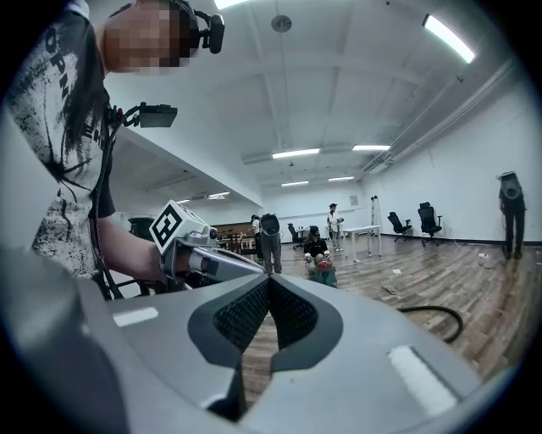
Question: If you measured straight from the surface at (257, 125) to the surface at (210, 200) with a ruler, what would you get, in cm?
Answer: 470.3 cm

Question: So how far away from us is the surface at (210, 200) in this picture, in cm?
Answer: 638.5 cm

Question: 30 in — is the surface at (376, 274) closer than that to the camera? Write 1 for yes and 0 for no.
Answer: 0

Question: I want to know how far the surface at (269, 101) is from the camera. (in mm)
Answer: 2272 mm

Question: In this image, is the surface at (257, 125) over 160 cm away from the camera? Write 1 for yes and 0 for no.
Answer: 1

